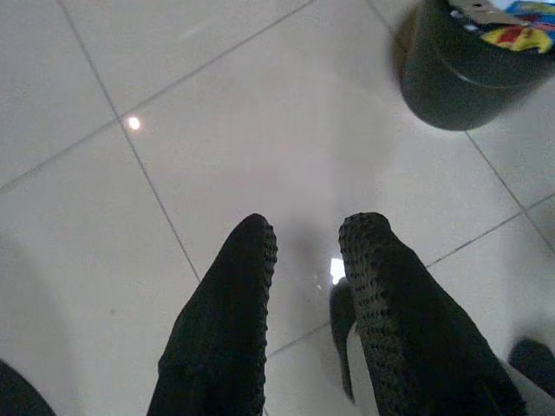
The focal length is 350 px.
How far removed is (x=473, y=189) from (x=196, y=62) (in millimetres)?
592

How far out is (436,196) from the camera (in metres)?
0.640

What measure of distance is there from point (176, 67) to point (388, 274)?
2.486 feet

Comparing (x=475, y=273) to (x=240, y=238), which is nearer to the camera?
(x=240, y=238)

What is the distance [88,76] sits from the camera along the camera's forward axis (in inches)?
29.58

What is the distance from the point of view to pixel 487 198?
63.2cm

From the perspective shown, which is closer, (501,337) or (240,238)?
(240,238)

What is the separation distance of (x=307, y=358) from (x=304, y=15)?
65.8 cm

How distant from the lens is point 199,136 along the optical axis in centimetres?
68.7

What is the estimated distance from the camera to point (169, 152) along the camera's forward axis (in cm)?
68.8

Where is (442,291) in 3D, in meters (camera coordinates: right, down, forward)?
(0.031, 0.016, 0.068)

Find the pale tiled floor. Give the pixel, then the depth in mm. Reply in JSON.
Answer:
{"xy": [131, 217], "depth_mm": 679}

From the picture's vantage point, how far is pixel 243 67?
2.303 feet

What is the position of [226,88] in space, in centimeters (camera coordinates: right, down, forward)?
(-10.7, -24.0, 69.8)

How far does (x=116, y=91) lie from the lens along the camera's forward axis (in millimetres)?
731

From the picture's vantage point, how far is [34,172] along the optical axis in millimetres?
727

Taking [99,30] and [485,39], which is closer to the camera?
[485,39]

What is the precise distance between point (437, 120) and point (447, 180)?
4.33 inches
